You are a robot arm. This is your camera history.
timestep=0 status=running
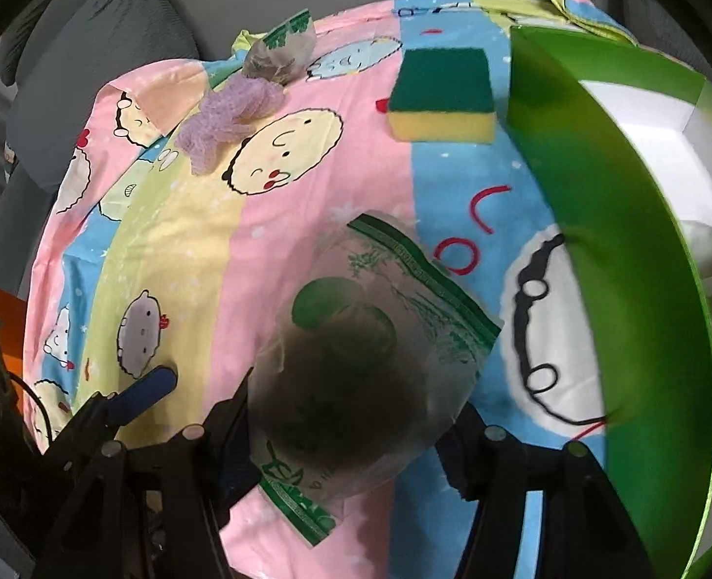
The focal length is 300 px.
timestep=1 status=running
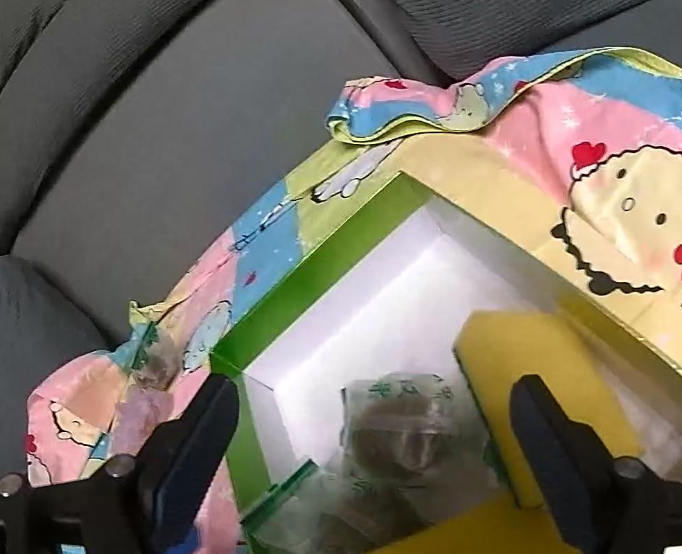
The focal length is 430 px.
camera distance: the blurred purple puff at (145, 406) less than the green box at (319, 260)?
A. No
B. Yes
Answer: A
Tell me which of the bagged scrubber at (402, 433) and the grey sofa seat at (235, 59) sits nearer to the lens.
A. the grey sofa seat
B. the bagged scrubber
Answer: B
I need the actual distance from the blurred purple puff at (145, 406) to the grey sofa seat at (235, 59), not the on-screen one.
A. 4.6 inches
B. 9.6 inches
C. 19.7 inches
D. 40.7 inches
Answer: C
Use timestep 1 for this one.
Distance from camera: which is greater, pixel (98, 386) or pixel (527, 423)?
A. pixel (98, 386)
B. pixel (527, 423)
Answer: A
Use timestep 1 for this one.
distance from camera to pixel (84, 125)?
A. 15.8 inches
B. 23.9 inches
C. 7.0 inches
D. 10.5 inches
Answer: B
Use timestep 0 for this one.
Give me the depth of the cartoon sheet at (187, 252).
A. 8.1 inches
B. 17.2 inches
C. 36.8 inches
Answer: A
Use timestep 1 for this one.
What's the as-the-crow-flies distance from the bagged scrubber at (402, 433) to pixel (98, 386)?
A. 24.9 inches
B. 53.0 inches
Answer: A
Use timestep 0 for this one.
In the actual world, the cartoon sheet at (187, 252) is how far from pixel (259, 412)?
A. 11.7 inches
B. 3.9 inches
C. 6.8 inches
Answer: C
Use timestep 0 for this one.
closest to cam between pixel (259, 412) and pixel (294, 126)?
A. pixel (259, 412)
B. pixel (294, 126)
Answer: A
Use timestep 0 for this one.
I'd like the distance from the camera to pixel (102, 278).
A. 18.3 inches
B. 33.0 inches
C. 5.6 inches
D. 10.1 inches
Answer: D
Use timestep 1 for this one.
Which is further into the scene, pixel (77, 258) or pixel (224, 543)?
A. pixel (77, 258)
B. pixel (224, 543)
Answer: A
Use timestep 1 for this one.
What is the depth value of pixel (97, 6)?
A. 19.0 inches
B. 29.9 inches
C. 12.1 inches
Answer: A
